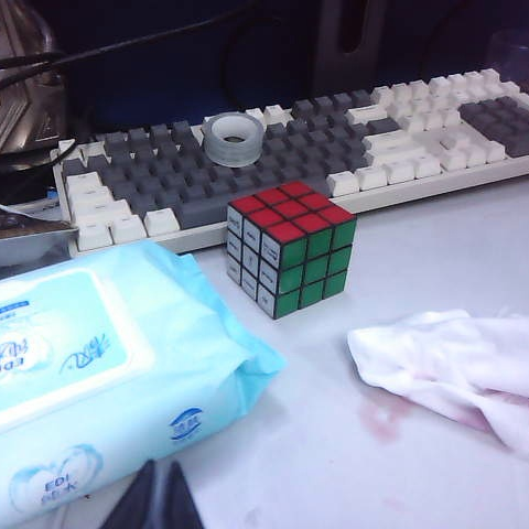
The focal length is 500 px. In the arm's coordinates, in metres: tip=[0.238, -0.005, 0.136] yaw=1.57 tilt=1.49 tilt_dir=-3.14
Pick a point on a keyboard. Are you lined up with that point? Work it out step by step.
Keyboard: at (403, 142)
Where the gripper would land, going straight down: below the picture
Gap right in the picture ≈ 0.162 m
Gap up in the picture ≈ 0.345 m
Picture right, in the arm's axes = (cos(yaw), sin(yaw)) = (cos(1.57), sin(1.57)) = (0.001, 1.000)
Picture up, in the arm's axes = (-sin(yaw), cos(yaw)) = (-1.000, 0.001)
Move = gap right × picture right + gap up × picture up = 0.162 × (0.001, 1.000) + 0.345 × (-1.000, 0.001) = (-0.345, 0.162) m
Goal = tip + move = (0.238, -0.005) + (-0.345, 0.162) = (-0.107, 0.157) m
Distance to move = √((-0.345)² + 0.162²) = 0.381 m
Lined up (within 0.02 m)? 0.381 ≥ 0.02, so no
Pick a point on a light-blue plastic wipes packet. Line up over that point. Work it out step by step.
Light-blue plastic wipes packet: at (17, 393)
Where the gripper would land, going straight down: below the picture
Gap right in the picture ≈ -0.072 m
Gap up in the picture ≈ 0.079 m
Picture right, in the arm's axes = (cos(yaw), sin(yaw)) = (cos(1.57), sin(1.57)) = (0.001, 1.000)
Picture up, in the arm's axes = (-sin(yaw), cos(yaw)) = (-1.000, 0.001)
Move = gap right × picture right + gap up × picture up = -0.072 × (0.001, 1.000) + 0.079 × (-1.000, 0.001) = (-0.079, -0.072) m
Goal = tip + move = (0.238, -0.005) + (-0.079, -0.072) = (0.159, -0.077) m
Distance to move = √((-0.079)² + (-0.072)²) = 0.107 m
Lined up before the move (within 0.02 m)? 0.107 ≥ 0.02, so no
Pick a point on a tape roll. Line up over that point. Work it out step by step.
Tape roll: at (231, 132)
Where the gripper would land, going straight down: below the picture
Gap right in the picture ≈ 0.021 m
Gap up in the picture ≈ 0.344 m
Picture right, in the arm's axes = (cos(yaw), sin(yaw)) = (cos(1.57), sin(1.57)) = (0.001, 1.000)
Picture up, in the arm's axes = (-sin(yaw), cos(yaw)) = (-1.000, 0.001)
Move = gap right × picture right + gap up × picture up = 0.021 × (0.001, 1.000) + 0.344 × (-1.000, 0.001) = (-0.344, 0.021) m
Goal = tip + move = (0.238, -0.005) + (-0.344, 0.021) = (-0.106, 0.016) m
Distance to move = √((-0.344)² + 0.021²) = 0.345 m
Lined up before the move (within 0.02 m)? 0.345 ≥ 0.02, so no
